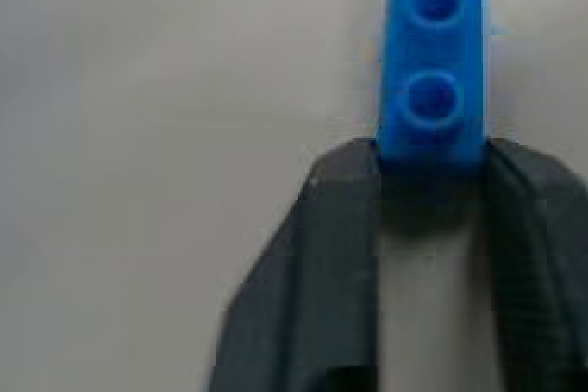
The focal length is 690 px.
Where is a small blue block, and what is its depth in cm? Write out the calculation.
Pixel: (433, 75)
Opposite edges: (383, 71), (483, 77)
Size in the image = sqrt((483 - 383)^2 + (77 - 71)^2) = 100 px
Real size ≈ 1.4 cm
Distance = focal length * real size / size in the image = 690 * 1.4 / 100 = 9.7 cm
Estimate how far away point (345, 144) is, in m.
0.095
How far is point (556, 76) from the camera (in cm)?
10.1
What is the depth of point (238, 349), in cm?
6.2
